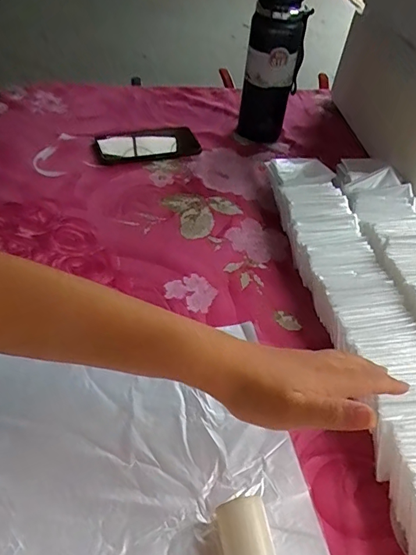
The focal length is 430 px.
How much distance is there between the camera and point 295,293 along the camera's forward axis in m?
0.537

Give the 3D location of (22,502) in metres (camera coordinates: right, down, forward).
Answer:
(-0.154, 0.187, 0.355)

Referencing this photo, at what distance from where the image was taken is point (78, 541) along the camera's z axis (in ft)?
1.109

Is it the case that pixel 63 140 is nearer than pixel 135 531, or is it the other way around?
pixel 135 531

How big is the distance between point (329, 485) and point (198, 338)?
0.705ft

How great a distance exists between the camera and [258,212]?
2.038ft

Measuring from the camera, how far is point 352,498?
14.91 inches

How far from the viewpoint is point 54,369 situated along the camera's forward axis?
432 millimetres

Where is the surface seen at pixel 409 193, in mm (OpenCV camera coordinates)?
(287, -119, 611)

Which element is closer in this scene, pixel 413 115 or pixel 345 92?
pixel 413 115

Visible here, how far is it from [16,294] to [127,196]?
1.114 ft

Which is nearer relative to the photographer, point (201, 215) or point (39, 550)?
point (39, 550)

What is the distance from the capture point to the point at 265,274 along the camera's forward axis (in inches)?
21.75

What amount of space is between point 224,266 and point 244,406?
0.290 metres

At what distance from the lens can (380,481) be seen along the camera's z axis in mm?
388

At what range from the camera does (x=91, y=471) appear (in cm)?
37.6

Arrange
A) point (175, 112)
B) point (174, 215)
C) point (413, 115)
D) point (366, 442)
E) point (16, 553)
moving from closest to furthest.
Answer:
point (16, 553) < point (366, 442) < point (174, 215) < point (413, 115) < point (175, 112)

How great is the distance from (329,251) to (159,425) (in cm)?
29.2

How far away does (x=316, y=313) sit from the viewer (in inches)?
20.22

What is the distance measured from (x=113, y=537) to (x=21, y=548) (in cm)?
6.9

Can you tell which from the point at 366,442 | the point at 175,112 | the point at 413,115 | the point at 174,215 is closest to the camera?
the point at 366,442

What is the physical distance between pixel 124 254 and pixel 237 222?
16.5 centimetres

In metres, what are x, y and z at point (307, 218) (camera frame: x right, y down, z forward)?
(0.131, -0.077, 0.566)
